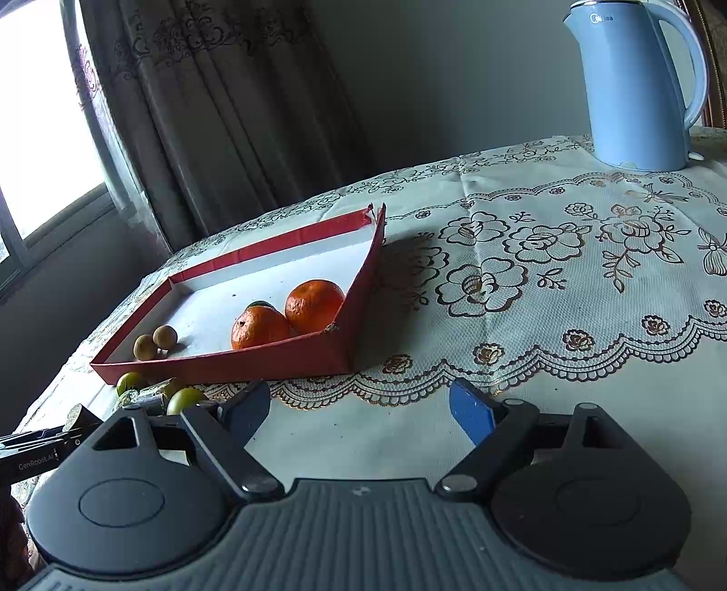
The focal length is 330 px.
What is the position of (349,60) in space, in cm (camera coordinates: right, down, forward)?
(-3.9, -90.8, 104.2)

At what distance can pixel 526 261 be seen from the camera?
22.9 centimetres

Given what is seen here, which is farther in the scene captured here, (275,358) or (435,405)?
(275,358)

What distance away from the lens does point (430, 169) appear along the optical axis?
20.94 inches

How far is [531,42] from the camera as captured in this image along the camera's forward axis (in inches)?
26.32

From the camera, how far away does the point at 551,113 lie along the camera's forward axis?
781mm

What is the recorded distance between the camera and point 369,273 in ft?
0.836

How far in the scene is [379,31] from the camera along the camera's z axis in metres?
0.909

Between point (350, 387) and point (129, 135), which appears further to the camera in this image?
point (129, 135)

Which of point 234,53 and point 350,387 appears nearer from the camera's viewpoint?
point 350,387

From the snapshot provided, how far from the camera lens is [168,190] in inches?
29.69

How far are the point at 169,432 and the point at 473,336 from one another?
0.533 feet

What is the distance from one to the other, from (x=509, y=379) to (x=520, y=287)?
0.256 ft

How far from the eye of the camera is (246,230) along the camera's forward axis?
623 mm

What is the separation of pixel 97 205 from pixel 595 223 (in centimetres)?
111.9

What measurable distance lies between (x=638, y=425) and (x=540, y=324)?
0.084 meters

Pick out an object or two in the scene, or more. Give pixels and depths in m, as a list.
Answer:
- desk (523, 346): 0.168 m

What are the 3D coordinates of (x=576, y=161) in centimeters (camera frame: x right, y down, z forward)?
(29.1, -19.0, 36.0)
